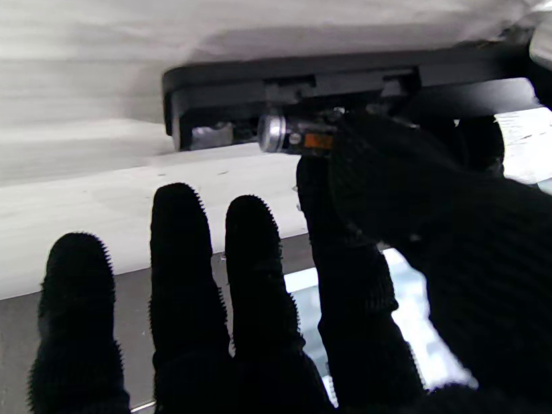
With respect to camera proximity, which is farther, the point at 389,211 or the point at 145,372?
the point at 145,372

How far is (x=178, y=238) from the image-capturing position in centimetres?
10.3

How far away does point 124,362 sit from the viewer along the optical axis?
1.391ft

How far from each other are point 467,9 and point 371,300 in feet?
0.250

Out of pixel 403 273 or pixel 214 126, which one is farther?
pixel 403 273

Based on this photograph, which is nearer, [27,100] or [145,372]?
[27,100]

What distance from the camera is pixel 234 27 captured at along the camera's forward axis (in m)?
0.070

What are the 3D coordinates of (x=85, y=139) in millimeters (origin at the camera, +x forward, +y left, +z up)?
(99, 50, 18)

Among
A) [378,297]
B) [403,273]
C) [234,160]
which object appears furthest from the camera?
[403,273]

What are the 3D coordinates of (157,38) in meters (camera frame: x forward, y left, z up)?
(0.068, 0.022, 0.031)

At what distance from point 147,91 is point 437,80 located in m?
0.066

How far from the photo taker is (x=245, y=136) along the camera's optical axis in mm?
88

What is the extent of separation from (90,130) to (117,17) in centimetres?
4.2

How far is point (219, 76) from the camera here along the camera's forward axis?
7.5cm

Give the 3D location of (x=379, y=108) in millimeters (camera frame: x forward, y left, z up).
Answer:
(84, -24, 23)

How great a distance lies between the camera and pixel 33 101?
0.078 m

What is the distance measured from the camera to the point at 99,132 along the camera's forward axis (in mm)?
97

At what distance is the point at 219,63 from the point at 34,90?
3.7 cm

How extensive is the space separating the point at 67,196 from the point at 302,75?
105mm

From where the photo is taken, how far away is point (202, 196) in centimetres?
17.6

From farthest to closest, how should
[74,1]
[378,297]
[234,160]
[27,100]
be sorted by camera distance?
[234,160] → [378,297] → [27,100] → [74,1]

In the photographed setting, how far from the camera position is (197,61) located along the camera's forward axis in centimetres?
7.7

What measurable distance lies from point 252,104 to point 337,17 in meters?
0.025
